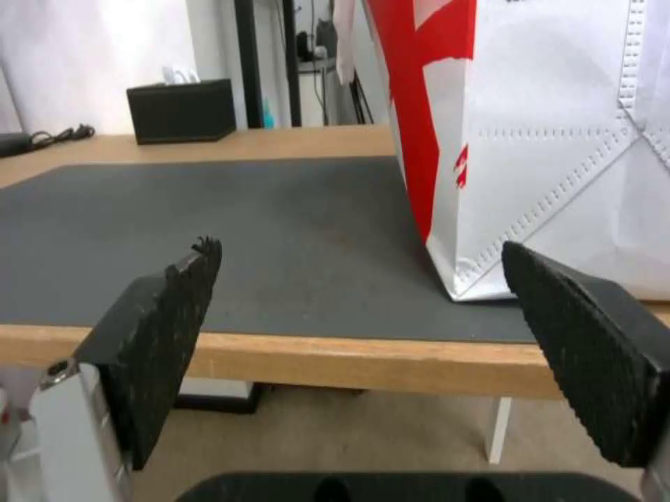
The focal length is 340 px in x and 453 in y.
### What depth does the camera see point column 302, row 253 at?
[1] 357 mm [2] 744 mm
1

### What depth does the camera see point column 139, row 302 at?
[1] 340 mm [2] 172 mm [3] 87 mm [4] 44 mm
3

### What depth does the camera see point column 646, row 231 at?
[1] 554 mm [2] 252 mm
2

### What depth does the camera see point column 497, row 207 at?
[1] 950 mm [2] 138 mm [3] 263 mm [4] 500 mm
3

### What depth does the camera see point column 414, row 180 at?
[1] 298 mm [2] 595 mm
1

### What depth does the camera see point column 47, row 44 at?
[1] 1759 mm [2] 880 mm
2

